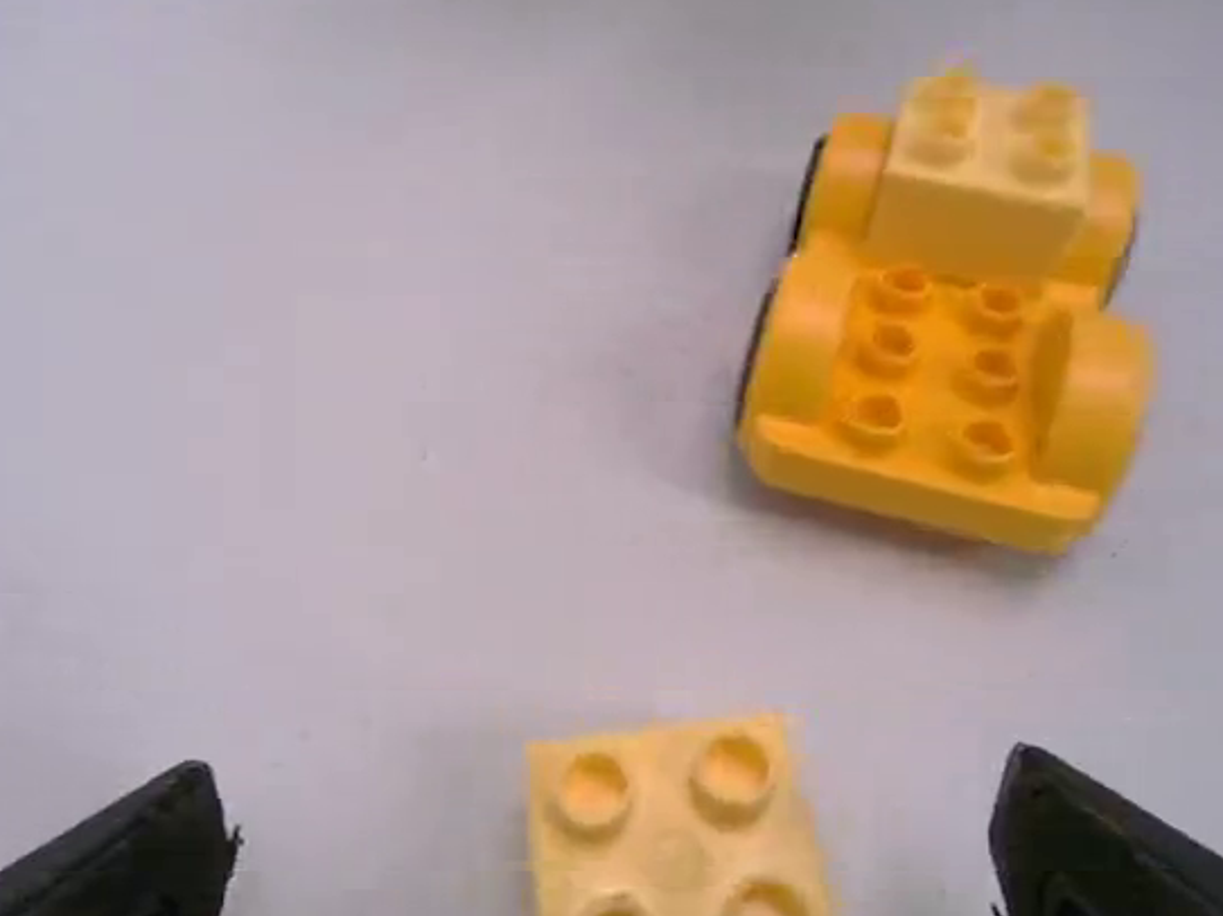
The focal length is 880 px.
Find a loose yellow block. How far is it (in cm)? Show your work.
Pixel: (687, 867)
Edge pixels: (532, 881), (822, 863)
Apparent size = sqrt((822 - 532)^2 + (881 - 863)^2) = 291 px
Real size: about 3.2 cm
Distance = focal length * real size / apparent size = 880 * 3.2 / 291 = 9.7 cm
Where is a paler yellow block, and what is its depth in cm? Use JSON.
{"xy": [984, 204], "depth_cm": 14.4}
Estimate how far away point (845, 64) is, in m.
0.24
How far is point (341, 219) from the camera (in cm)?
20.2
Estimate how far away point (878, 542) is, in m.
0.15
